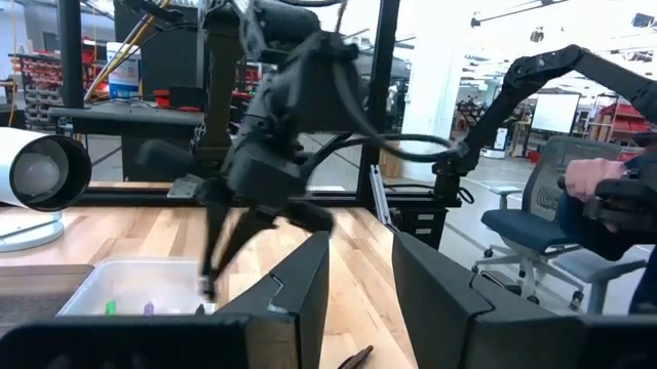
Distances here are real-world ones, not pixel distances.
> Any idea how far the spot at [417, 267] is from the spot at [406, 245]?
1.1 centimeters.
> Any idea how far the spot at [305, 294] is from the spot at [530, 355]?
3.8 centimeters.
> Any idea how far the spot at [306, 261] is from the spot at [448, 269]?
3.3 centimeters.
> The spot at [448, 269] and the spot at [530, 355]: which of them is farther from the lens?
The spot at [448, 269].
> What is the depth separation between the spot at [470, 313] and the spot at [417, 267], the farther of the two?
2.3 centimeters.
> Estimate how far from the lens the spot at [305, 294] is.
6.5 centimeters.
> How far is the spot at [406, 245] from where the picture was taken?
9.3 centimeters.
> So is the spot at [306, 261] further from the camera than 20 centimeters, would you say?
No.
